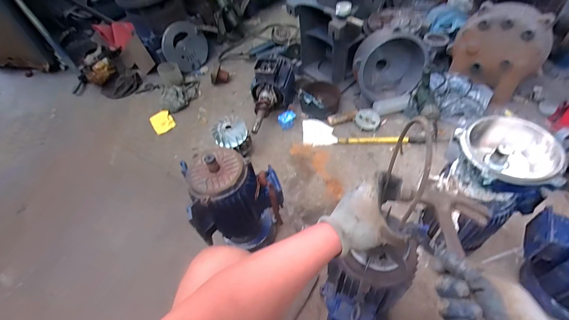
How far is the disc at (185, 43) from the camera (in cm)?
150.1
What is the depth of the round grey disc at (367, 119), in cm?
129.6
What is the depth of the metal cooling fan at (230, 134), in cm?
113.5
